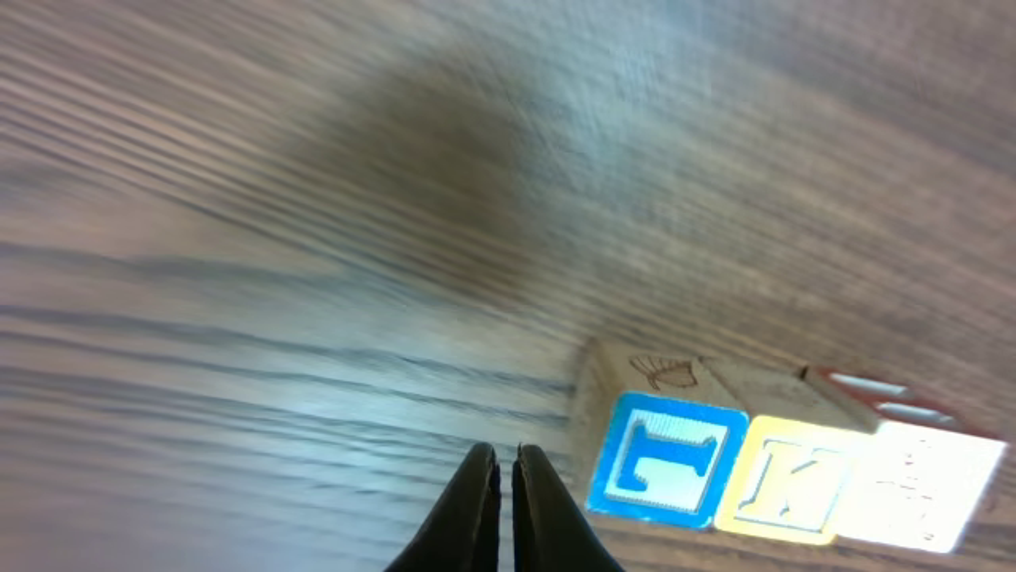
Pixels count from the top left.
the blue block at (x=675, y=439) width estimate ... 2.9cm
